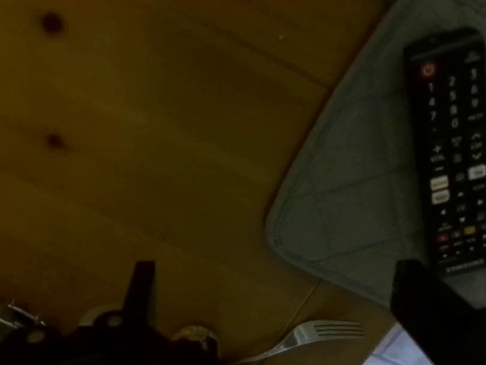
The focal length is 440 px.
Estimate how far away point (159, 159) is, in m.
0.315
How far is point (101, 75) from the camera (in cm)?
29.2
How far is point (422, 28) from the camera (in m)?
0.264
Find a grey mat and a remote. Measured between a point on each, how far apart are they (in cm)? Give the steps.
Grey mat: at (348, 205), depth ≈ 31.8 cm
Remote: at (453, 150), depth ≈ 27.2 cm
Gap across the image ≈ 5.8 cm
Depth gap = 31.8 - 27.2 = 4.6 cm
Distance = √(gap across the image² + depth gap²) = √(5.8² + 4.6²) = 7.4 cm
